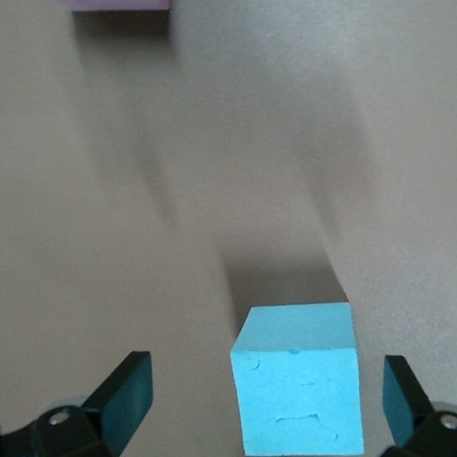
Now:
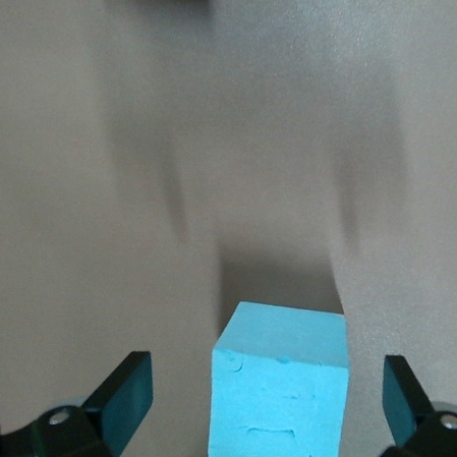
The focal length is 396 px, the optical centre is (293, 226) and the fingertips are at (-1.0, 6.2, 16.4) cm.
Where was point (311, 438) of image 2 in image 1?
[335, 418]
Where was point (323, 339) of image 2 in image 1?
[330, 326]
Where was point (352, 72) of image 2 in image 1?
[312, 80]
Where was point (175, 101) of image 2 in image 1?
[159, 136]
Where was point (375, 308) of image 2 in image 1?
[376, 291]
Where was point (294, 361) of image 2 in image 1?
[305, 350]
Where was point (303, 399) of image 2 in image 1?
[320, 383]
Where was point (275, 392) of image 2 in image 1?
[293, 381]
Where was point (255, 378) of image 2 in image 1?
[273, 372]
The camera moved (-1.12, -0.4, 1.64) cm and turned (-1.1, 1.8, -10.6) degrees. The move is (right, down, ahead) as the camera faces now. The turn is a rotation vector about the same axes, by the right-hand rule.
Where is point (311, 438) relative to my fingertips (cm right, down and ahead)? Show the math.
In image 1: (335, 418)
Lens distortion: small
Corrected for the turn = (335, 418) rotated by (1.1, -1.8, 10.6) degrees = (287, 412)
Shift in y = 412 - 438 = -26 px
Pixels from centre = 412 - 226 = 186 px
Depth = (focal length * move down - pixels from centre * move ahead) / shift = (396 * (-0.4) - 186 * 1.64) / (-26) = (-158.4 - 305.04) / (-26) = -463.44 / (-26) = 17.8 cm
Right of the camera = (x - centre x) * depth / focal length = (311 - 293) * 17.8 / 396 = 0.8 cm
Down from the camera = (y - centre y) * depth / focal length = (438 - 226) * 17.8 / 396 = 9.5 cm
Offset = (right, down, depth) - fingertips = (0.8, 9.5, 17.8) - (-1.0, 6.2, 16.4) = (1.8, 3.3, 1.4) cm
Would the fingertips close on that exact spot? no
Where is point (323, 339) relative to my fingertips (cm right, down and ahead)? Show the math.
In image 1: (330, 326)
Lens distortion: small
Corrected for the turn = (330, 326) rotated by (1.1, -1.8, 10.6) degrees = (299, 322)
Shift in x = 299 - 323 = -24 px
Pixels from centre = 299 - 293 = 6 px
Depth = (focal length * move right - pixels from centre * move ahead) / shift = (396 * (-1.12) - 6 * 1.64) / (-24) = (-443.52 - 9.84) / (-24) = -453.36 / (-24) = 18.9 cm
Right of the camera = (x - centre x) * depth / focal length = (323 - 293) * 18.9 / 396 = 1.4 cm
Down from the camera = (y - centre y) * depth / focal length = (339 - 226) * 18.9 / 396 = 5.4 cm
Offset = (right, down, depth) - fingertips = (1.4, 5.4, 18.9) - (-1.0, 6.2, 16.4) = (2.4, -0.8, 2.5) cm
Would the fingertips close on that exact spot? no
